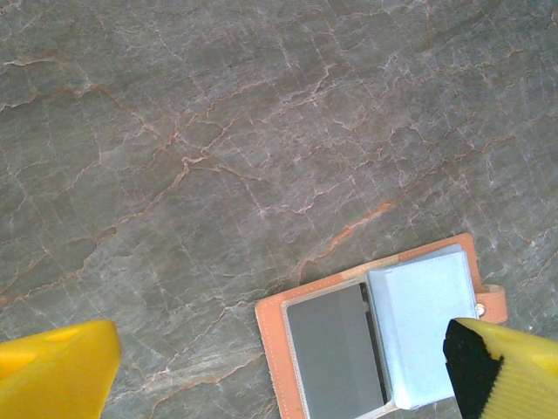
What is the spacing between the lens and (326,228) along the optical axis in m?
0.220

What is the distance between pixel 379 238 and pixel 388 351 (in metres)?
0.073

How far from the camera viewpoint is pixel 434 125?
23.6cm

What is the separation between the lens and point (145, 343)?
19.7cm

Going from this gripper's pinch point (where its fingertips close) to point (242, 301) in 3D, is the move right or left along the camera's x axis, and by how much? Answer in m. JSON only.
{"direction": "left", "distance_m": 0.021}

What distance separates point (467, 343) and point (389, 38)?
207mm

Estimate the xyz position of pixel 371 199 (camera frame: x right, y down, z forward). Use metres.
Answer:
(0.064, -0.007, 0.227)

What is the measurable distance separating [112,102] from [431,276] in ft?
0.713

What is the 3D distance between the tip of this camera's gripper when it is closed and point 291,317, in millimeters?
116

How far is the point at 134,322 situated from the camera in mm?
196

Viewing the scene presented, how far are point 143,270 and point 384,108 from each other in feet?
0.597

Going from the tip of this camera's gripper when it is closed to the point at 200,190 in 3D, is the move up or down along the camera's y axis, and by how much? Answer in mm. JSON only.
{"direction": "up", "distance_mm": 46}

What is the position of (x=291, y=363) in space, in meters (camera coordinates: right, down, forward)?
(0.010, 0.093, 0.208)

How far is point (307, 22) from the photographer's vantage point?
0.213m

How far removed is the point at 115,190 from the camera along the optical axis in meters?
0.192

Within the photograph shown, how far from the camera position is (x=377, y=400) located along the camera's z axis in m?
0.223

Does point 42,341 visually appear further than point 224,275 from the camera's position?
No

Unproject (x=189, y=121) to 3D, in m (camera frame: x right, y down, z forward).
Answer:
(-0.050, -0.052, 0.199)

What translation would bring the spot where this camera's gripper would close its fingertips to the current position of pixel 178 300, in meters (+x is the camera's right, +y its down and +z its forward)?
(-0.058, 0.018, 0.107)

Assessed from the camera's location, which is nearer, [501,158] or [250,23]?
[250,23]

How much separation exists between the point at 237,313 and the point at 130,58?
0.160m

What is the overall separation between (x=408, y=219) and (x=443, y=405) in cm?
13.8

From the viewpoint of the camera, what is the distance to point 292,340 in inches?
8.09

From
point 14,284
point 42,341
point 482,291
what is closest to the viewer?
point 42,341

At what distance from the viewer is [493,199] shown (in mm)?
248

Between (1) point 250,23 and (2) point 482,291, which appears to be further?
(2) point 482,291

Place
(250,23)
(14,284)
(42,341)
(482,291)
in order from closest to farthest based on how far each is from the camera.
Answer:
1. (42,341)
2. (14,284)
3. (250,23)
4. (482,291)
